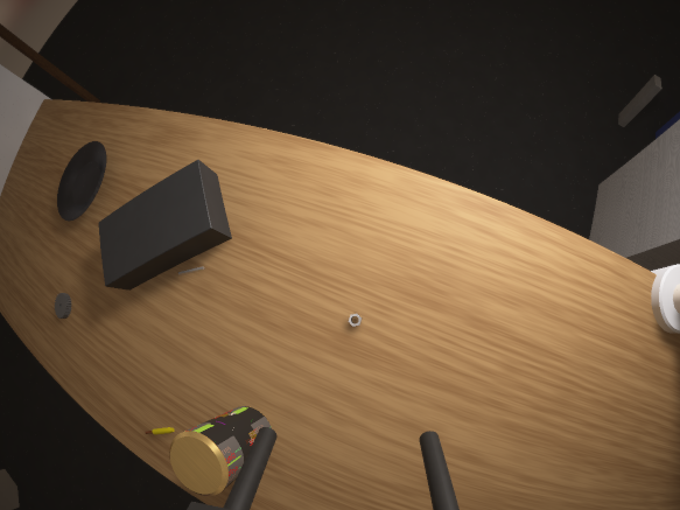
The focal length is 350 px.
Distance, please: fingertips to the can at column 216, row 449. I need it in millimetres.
165 mm
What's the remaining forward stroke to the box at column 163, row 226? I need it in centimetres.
22.3 cm
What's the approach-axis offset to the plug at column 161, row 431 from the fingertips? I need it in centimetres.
18.2 cm
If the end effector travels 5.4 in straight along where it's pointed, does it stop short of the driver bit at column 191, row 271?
Yes
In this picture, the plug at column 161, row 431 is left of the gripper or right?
Left
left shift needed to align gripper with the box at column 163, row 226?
Yes
